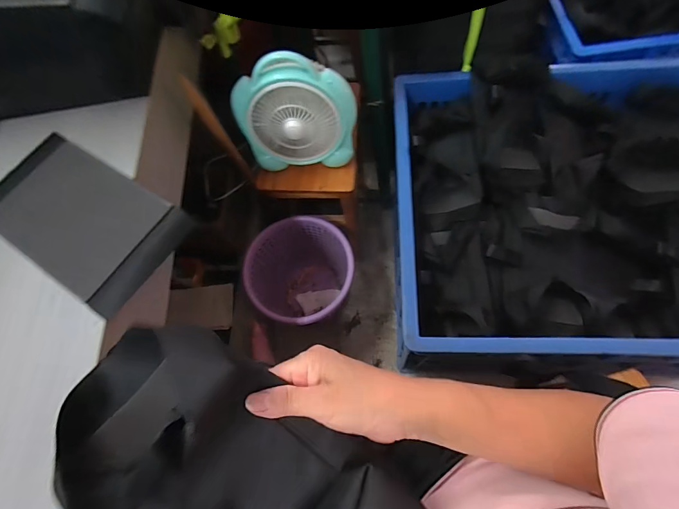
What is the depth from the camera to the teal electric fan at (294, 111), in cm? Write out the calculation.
Edge pixels: (231, 111), (357, 111)
Real size parallel to the image plane ≈ 25.8 cm
Apparent size = 357 − 231 = 126 px
Focal length ≈ 370 px
Depth = focal length × real size ÷ apparent size = 370 × 25.8 ÷ 126 = 75.8 cm
